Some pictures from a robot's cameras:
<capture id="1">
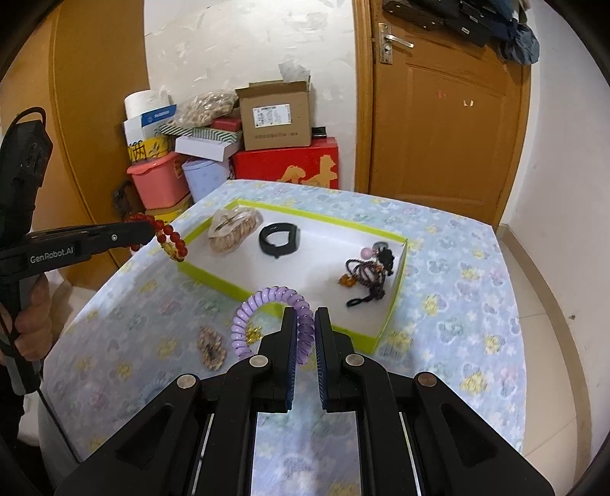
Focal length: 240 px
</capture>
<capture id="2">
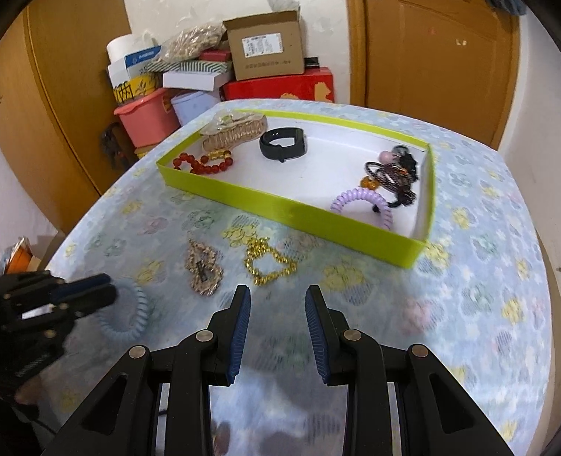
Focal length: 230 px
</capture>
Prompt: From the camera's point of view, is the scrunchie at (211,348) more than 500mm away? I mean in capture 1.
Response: no

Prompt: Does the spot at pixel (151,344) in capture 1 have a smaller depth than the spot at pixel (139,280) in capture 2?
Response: no

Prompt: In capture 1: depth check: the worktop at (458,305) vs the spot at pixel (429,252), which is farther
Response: the spot at pixel (429,252)

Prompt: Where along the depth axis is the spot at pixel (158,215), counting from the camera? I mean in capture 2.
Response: approximately 218mm

